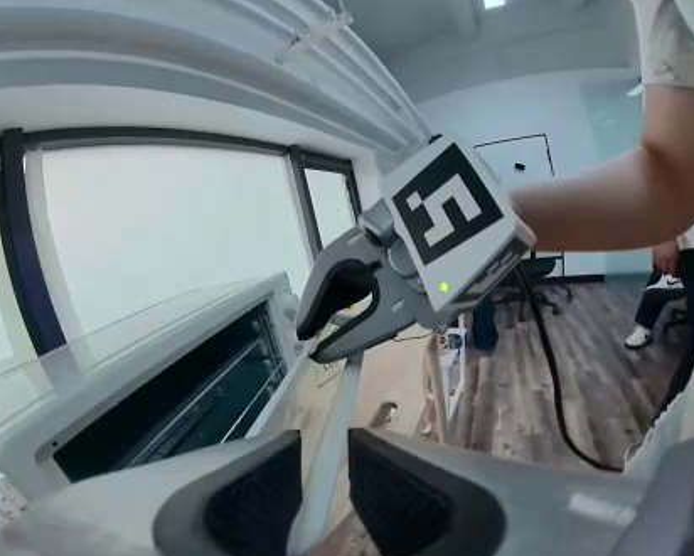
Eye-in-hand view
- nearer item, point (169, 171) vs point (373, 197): point (169, 171)
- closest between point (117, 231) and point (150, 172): point (117, 231)
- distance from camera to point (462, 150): 12.7 cm
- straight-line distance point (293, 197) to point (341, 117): 78.8 cm
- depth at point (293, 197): 190.0 cm
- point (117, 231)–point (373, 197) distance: 224.3 cm
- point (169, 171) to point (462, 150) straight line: 141.7 cm
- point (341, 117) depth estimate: 192.1 cm
